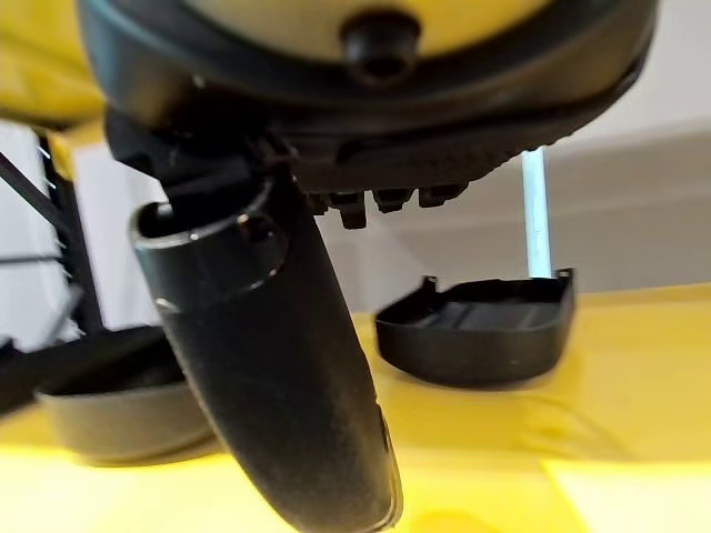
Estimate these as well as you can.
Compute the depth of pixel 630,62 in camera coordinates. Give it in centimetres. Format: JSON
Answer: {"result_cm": 5.2}
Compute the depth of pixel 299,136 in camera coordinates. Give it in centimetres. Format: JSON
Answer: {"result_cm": 5.5}
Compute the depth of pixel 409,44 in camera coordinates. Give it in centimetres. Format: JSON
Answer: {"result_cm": 4.3}
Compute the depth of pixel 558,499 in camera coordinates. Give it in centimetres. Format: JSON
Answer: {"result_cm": 12.2}
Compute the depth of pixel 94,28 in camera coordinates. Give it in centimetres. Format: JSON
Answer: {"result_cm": 4.4}
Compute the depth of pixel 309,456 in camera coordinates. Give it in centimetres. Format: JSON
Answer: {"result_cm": 6.2}
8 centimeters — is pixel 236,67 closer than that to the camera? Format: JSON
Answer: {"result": true}
